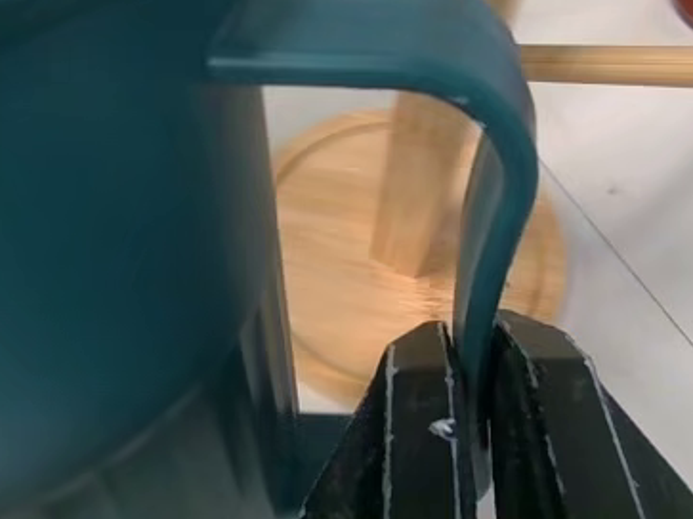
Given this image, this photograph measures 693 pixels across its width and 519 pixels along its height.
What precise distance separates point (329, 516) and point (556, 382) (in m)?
0.025

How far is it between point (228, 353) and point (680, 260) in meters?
0.263

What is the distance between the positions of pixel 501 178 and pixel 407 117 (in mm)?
137

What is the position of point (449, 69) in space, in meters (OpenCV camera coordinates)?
(0.009, -0.016, 0.063)

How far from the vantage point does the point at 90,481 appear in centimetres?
7.7

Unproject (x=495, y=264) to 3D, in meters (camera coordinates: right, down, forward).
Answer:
(0.015, 0.000, 0.075)

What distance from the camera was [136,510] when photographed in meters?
0.084

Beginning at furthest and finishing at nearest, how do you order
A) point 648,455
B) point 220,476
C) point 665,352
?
point 665,352 > point 220,476 > point 648,455

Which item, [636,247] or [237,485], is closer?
[237,485]

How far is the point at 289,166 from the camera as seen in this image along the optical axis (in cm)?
29.5

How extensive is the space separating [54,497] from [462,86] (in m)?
0.056

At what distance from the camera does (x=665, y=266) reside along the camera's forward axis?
11.67 inches

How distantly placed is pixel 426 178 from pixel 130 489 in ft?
0.511

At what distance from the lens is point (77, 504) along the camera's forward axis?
7.8 centimetres

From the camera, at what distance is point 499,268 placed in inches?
2.97

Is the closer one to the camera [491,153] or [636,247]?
[491,153]

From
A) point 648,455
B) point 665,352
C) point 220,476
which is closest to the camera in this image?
point 648,455

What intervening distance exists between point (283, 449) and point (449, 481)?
0.163 ft

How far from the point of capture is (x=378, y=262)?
0.280 meters

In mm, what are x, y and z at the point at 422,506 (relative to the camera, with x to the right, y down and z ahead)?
(6, 21, 63)

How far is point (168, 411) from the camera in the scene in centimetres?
7.8

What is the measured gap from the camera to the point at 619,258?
0.296 m
